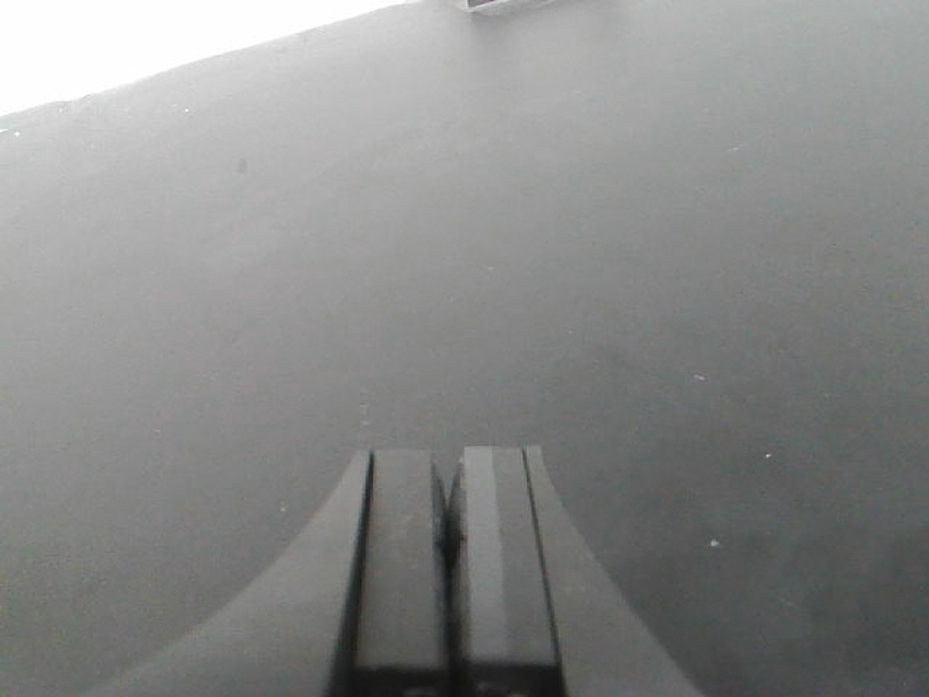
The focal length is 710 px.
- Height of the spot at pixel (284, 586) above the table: 5.3 in
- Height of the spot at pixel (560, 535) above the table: 4.8 in
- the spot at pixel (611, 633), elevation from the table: 5.0 in
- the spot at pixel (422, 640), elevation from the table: 5.1 in
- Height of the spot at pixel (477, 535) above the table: 4.9 in
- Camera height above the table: 7.9 in
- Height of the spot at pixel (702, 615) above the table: 0.0 in
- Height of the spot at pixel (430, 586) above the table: 4.9 in
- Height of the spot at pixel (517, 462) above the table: 4.7 in
